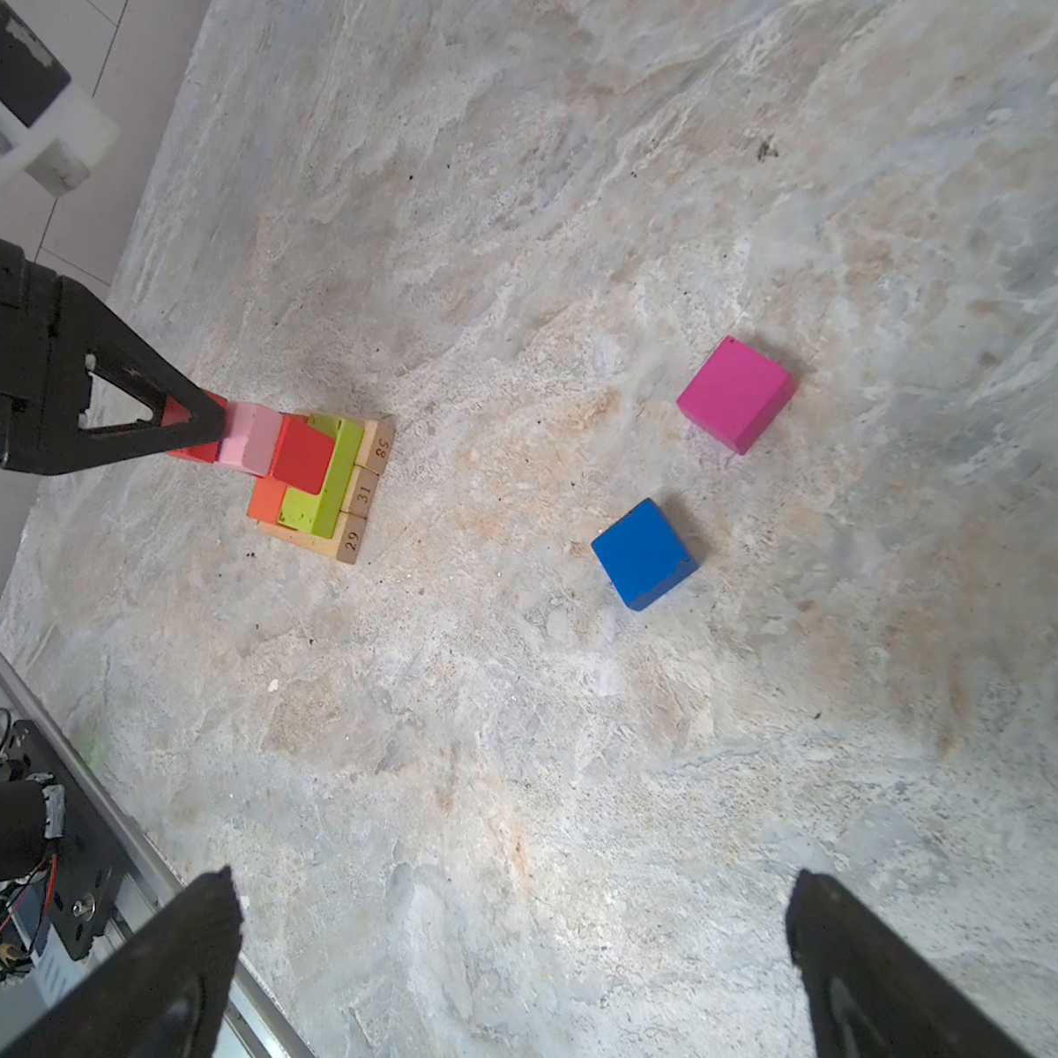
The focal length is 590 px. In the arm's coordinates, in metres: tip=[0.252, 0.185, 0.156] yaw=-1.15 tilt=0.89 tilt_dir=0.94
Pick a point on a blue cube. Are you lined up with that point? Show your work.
Blue cube: at (642, 553)
Where the gripper would land if lowered vertically: (711, 822)
Offset right in the image ~ -0.014 m
Offset up in the image ~ 0.092 m
Image right, in the arm's axes = (cos(yaw), sin(yaw)) = (cos(-1.15), sin(-1.15)) = (0.408, -0.913)
Image up, in the arm's axes = (-sin(yaw), cos(yaw)) = (0.913, 0.408)
Move = offset right * image right + offset up * image up = -0.014 * (0.408, -0.913) + 0.092 * (0.913, 0.408) = (0.078, 0.050) m
New position = tip + move = (0.252, 0.185) + (0.078, 0.050) = (0.330, 0.235) m
Length of the move = sqrt(0.078**2 + 0.050**2) = 0.093 m
Lined up (within 0.02 m)? 0.093 >= 0.02, so no
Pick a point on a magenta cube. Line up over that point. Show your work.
Magenta cube: at (742, 387)
Where the gripper would land if lowered vertically: (711, 822)
Offset right in the image ~ 0.030 m
Offset up in the image ~ 0.145 m
Image right, in the arm's axes = (cos(yaw), sin(yaw)) = (cos(-1.15), sin(-1.15)) = (0.408, -0.913)
Image up, in the arm's axes = (-sin(yaw), cos(yaw)) = (0.913, 0.408)
Move = offset right * image right + offset up * image up = 0.030 * (0.408, -0.913) + 0.145 * (0.913, 0.408) = (0.145, 0.032) m
New position = tip + move = (0.252, 0.185) + (0.145, 0.032) = (0.397, 0.217) m
Length of the move = sqrt(0.145**2 + 0.032**2) = 0.148 m
Lined up before moving (within 0.02 m)? 0.148 >= 0.02, so no
